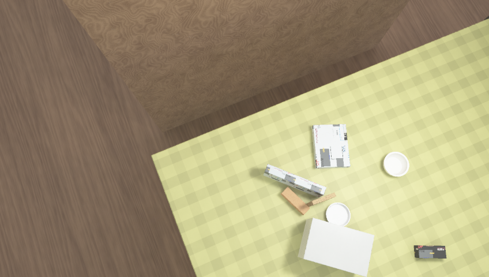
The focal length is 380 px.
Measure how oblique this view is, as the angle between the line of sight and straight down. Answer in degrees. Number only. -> 14
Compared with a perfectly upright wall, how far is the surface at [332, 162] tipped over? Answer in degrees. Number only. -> 90
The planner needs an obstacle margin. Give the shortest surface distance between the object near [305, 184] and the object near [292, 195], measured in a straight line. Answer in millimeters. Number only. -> 7
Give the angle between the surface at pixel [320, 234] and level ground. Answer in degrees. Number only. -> 0
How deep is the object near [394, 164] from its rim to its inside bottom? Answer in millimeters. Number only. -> 20
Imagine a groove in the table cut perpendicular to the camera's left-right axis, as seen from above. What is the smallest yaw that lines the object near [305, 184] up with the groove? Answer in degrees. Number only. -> 70
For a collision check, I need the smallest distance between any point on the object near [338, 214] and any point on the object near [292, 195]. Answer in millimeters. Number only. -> 41
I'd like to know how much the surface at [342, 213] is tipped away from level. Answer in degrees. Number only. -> 0
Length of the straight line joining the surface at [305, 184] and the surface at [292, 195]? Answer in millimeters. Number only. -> 53
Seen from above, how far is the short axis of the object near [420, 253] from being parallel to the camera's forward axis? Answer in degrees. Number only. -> 1
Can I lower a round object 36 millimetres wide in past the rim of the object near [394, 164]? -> yes
